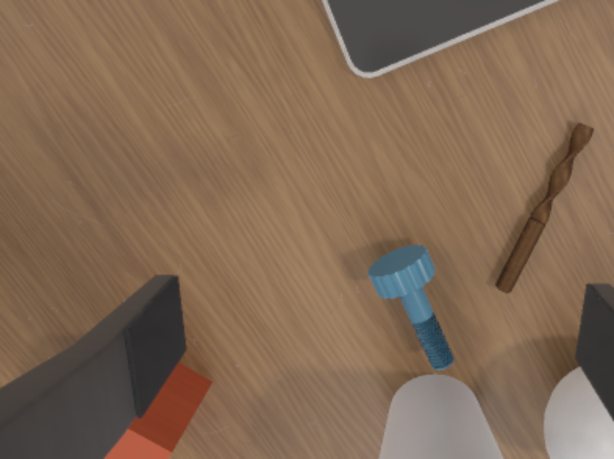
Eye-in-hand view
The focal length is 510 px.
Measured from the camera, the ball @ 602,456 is 19.4 centimeters away.
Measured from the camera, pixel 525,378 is 25.3 centimeters away.
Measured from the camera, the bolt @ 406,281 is 21.7 centimeters away.
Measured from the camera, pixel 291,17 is 21.9 centimeters away.
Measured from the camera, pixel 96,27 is 23.4 centimeters away.
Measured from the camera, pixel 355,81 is 22.2 centimeters away.
